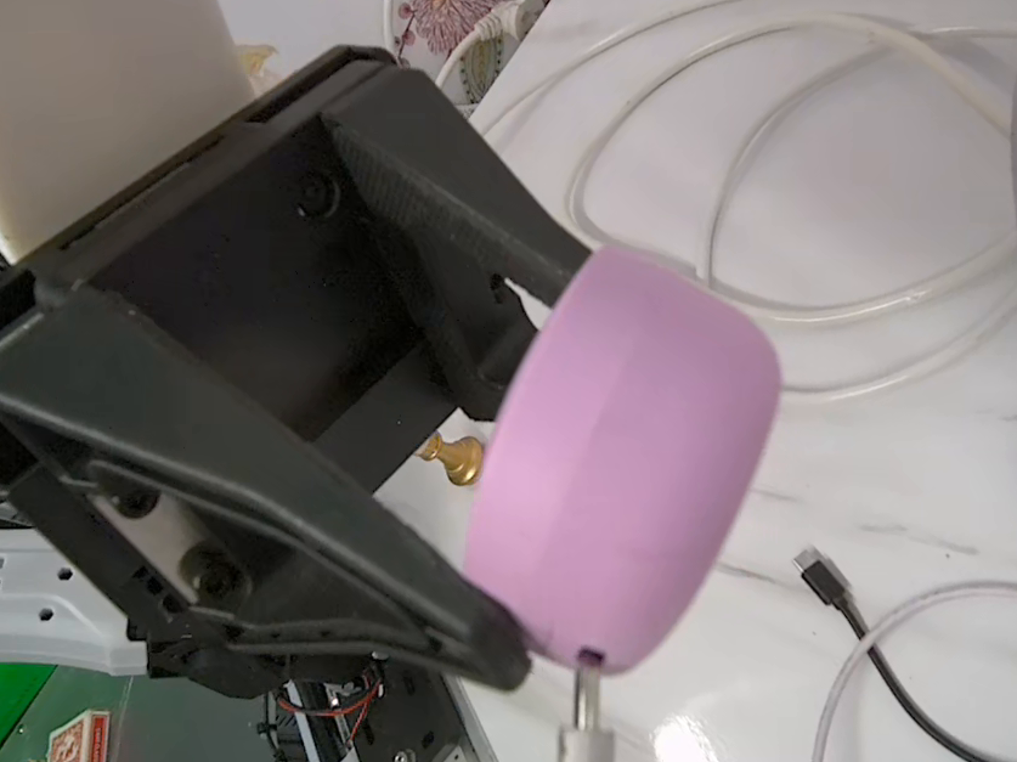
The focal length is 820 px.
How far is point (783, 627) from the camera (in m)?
0.35
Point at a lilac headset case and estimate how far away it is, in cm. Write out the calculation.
Location: (649, 379)
Edges: (531, 639), (701, 290)
Apparent span = sqrt((701 - 531)^2 + (639 - 290)^2) = 388 px
True span ≈ 4.1 cm
Depth = focal length * true span / apparent span = 820 * 4.1 / 388 = 8.7 cm
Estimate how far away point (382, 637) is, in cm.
10.8
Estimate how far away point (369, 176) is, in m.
0.14
